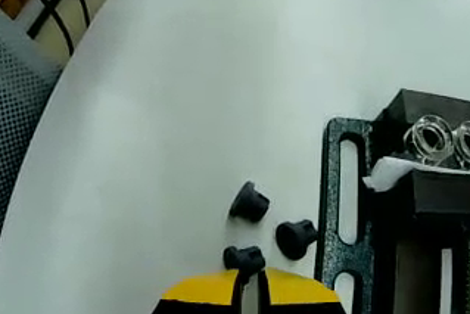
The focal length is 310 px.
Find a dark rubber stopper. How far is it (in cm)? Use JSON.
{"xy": [293, 235], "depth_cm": 13.0}
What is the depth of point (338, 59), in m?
0.196
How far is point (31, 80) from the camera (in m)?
0.190
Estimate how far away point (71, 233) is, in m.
0.139
